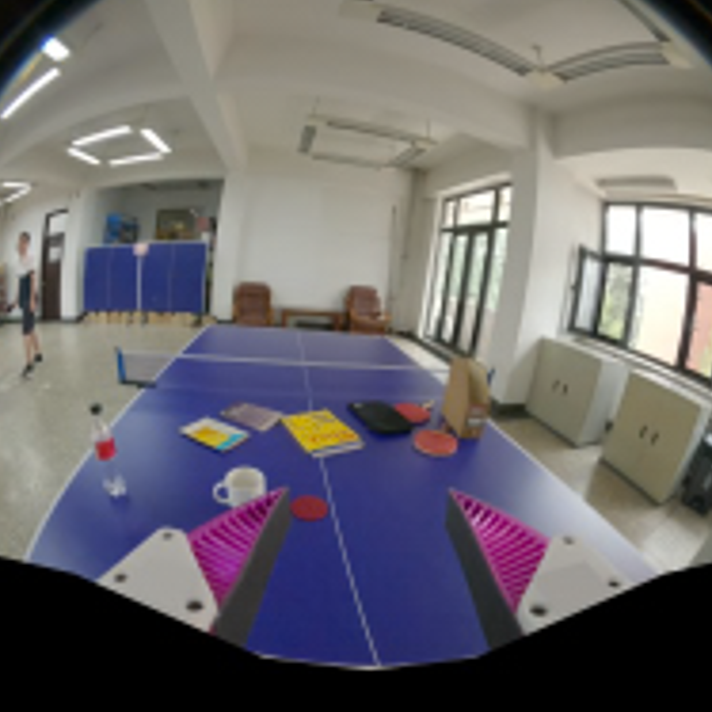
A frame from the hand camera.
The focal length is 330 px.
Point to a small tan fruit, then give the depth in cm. not in view
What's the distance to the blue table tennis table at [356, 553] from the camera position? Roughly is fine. 61 cm
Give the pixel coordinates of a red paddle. [435, 439]
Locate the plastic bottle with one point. [108, 466]
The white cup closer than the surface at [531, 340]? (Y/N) Y
